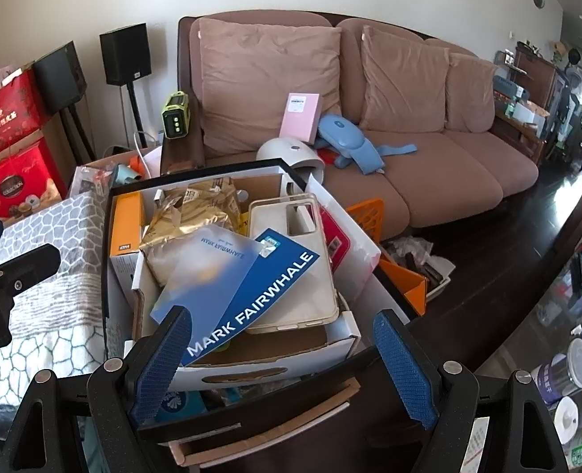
- range to the gold foil packet at 192,215: 247 mm.
- the grey patterned blanket at 80,266 camera depth: 311 mm.
- the brown sofa at 378,86 or pixel 266,390 farther away: The brown sofa at 378,86.
- the blue MARK FAIRWHALE packet at 240,286 or the orange WD carton at 124,225 in front: The blue MARK FAIRWHALE packet.
- pixel 234,456 observed depth: 229 mm.
- lens-to-pixel 285,177 distance: 360 mm.
- closer: the black open box at 109,251 or pixel 316,143: The black open box at 109,251.
- 3D distance between the grey patterned blanket at 80,266 and the gold foil packet at 192,215: 230 mm.
